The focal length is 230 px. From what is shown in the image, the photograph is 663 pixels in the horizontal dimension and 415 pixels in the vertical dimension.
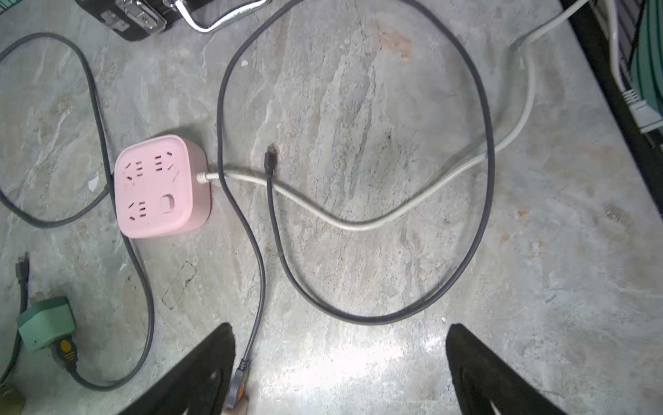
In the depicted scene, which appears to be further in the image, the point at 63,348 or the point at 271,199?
the point at 63,348

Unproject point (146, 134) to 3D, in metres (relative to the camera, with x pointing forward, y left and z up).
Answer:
(0.298, 0.244, 0.085)

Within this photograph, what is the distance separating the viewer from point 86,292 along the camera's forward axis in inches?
11.58

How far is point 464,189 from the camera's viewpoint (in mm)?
225

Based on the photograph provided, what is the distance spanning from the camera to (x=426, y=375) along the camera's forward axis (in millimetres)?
217

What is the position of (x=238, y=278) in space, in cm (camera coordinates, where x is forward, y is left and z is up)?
(26.0, 11.0, -7.6)

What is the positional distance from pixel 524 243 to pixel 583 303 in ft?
0.208

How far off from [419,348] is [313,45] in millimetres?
319

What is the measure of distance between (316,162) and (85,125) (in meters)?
0.334

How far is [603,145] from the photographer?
20.7 cm

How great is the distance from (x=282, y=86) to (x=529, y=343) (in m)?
0.341

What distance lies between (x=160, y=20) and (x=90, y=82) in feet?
0.449

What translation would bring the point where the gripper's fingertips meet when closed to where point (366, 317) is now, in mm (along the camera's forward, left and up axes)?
(137, -28, -53)

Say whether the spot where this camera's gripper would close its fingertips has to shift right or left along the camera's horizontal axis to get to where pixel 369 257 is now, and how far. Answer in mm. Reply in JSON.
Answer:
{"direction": "right", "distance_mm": 32}

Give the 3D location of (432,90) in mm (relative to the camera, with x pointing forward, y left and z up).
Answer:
(239, -97, 110)

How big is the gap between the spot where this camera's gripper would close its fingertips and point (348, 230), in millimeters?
150

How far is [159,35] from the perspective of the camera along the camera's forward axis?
0.307 metres

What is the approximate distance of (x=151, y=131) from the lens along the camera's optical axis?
0.297 m

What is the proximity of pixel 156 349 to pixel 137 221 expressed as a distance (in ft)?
0.461

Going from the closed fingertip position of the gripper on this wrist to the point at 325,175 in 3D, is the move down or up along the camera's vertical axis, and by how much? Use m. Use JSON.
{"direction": "up", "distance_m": 0.081}

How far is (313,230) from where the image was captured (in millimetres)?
249

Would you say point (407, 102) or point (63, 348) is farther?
point (63, 348)

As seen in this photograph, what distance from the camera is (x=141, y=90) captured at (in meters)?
0.306

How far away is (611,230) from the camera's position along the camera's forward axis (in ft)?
0.659

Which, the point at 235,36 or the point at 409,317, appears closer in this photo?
the point at 409,317
